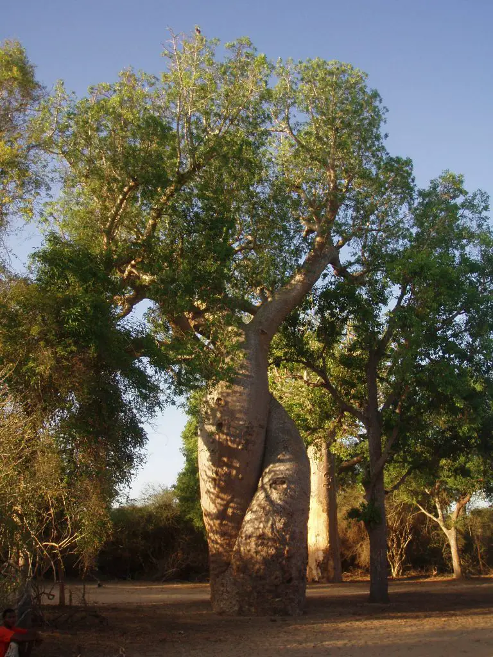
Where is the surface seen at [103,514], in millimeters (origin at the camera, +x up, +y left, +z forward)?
(-2458, 1882, 8242)

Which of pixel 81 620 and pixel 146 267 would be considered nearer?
pixel 81 620

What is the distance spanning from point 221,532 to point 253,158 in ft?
21.2

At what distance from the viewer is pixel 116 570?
68.1 ft

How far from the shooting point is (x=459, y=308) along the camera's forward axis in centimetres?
1209

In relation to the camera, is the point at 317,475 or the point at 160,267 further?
the point at 317,475

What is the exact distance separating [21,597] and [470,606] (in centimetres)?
830

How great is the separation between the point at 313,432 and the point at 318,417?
46cm

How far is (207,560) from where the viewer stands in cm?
2077

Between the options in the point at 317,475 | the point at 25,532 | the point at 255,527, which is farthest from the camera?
the point at 317,475

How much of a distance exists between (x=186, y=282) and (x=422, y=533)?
713 inches

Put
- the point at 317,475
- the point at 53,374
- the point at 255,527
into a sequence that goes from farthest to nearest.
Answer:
the point at 317,475 > the point at 255,527 > the point at 53,374

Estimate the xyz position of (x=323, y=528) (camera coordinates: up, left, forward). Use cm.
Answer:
(-559, -214, 1748)

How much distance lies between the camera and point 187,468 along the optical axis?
71.1ft

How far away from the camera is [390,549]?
2284cm

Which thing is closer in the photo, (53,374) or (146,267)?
(53,374)

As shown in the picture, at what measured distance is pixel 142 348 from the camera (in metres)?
9.02

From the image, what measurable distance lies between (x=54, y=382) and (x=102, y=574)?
14610 millimetres

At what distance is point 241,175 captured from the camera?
36.4ft

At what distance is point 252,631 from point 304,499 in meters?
2.46

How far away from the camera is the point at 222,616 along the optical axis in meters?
9.25

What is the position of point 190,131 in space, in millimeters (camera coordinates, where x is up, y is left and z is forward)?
(3245, 913, 10281)

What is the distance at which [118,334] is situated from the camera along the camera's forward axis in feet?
27.8
